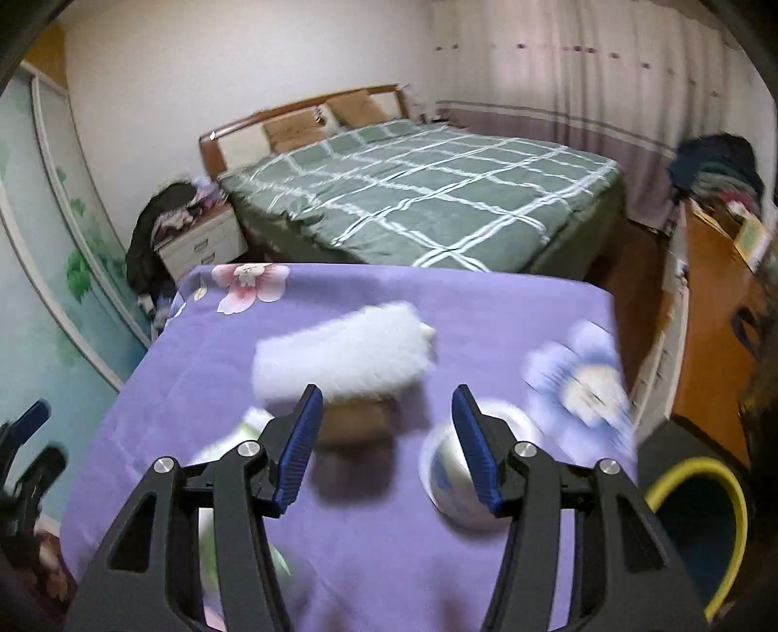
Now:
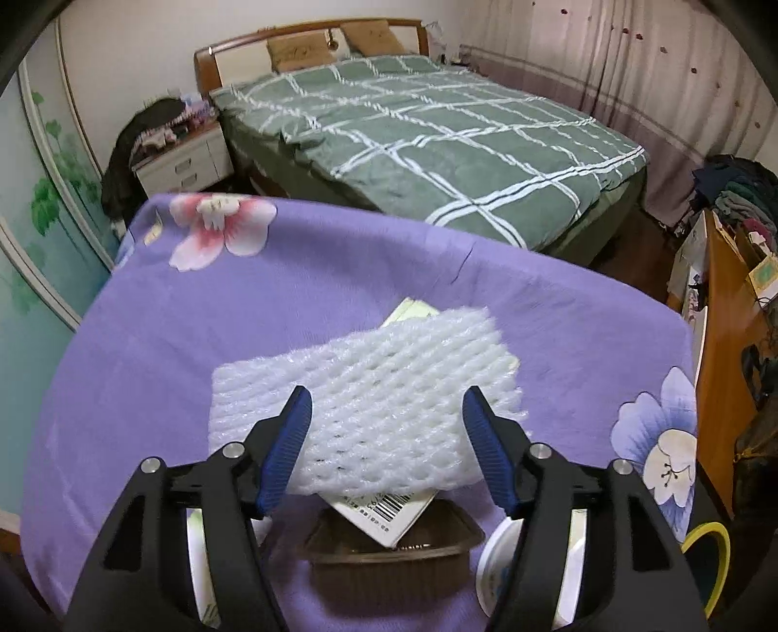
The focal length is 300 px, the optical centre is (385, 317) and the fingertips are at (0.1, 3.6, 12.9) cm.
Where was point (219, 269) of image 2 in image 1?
[254, 311]
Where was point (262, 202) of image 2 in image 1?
[280, 266]
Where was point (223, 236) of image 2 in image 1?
[255, 290]
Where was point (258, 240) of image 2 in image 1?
[279, 290]
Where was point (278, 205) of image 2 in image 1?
[291, 267]
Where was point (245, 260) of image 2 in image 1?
[272, 303]
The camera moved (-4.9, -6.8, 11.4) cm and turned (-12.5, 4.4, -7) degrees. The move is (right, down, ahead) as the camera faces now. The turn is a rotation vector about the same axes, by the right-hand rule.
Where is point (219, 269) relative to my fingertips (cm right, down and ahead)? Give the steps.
Match in image 1: (254, 311)
Lens distortion: too large to triangulate
Depth by eye ≈ 23.4 cm
Right of the camera ≈ -14.8 cm
Down from the camera ≈ -4.3 cm
Offset = (right, down, depth) − fingertips = (-14.8, -4.3, 23.4) − (0.1, 3.6, 12.9) = (-14.9, -7.9, 10.5) cm
If I closed now, would that point be between the fingertips? no
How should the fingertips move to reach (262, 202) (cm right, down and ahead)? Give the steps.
Match in image 1: (280, 266)
Lens distortion: too large to triangulate
Depth by eye ≈ 24.5 cm
Right of the camera ≈ -11.4 cm
Down from the camera ≈ -10.7 cm
Offset = (right, down, depth) − fingertips = (-11.4, -10.7, 24.5) − (0.1, 3.6, 12.9) = (-11.5, -14.3, 11.6) cm
If I closed now, would that point be between the fingertips? no
